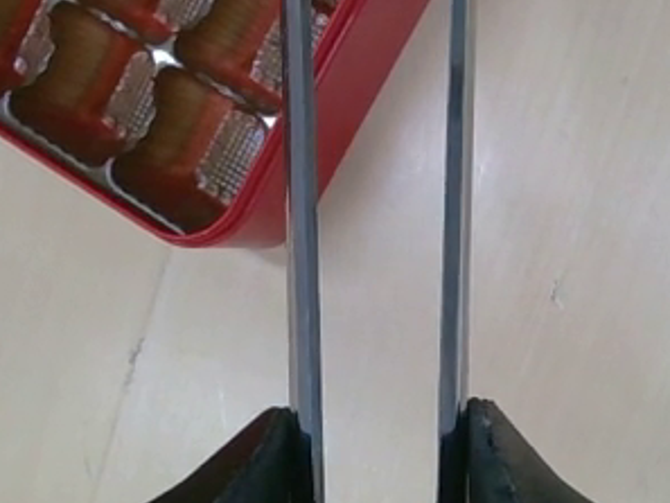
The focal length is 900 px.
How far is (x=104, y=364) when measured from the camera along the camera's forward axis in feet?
1.133

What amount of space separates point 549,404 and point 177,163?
14.9cm

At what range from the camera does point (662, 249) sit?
280mm

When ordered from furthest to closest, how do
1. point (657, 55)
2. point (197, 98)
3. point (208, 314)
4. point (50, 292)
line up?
point (50, 292)
point (208, 314)
point (197, 98)
point (657, 55)

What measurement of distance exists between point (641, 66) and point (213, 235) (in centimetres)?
14.6

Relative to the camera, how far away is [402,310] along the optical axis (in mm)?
308

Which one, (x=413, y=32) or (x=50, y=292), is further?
(x=50, y=292)

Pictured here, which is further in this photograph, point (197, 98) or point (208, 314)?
point (208, 314)

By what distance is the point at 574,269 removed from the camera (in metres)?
0.289

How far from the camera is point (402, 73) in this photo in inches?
12.15

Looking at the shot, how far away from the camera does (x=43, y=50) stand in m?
0.308

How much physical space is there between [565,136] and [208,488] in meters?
0.217

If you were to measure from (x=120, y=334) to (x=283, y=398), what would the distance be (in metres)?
0.069

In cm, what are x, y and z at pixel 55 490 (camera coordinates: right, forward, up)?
(-10.9, 35.2, -9.4)

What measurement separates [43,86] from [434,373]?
16.1 cm

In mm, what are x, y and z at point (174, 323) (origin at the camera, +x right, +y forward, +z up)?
(-59, 336, -27)

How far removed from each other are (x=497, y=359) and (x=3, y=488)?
205mm

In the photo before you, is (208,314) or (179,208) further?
(208,314)

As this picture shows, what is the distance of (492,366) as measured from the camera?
0.297 meters

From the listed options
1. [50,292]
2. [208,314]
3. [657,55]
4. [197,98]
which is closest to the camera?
[657,55]

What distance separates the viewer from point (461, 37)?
0.985ft

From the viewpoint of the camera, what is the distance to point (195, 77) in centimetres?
29.9

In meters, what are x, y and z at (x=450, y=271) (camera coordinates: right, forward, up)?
(0.039, 0.299, -0.007)
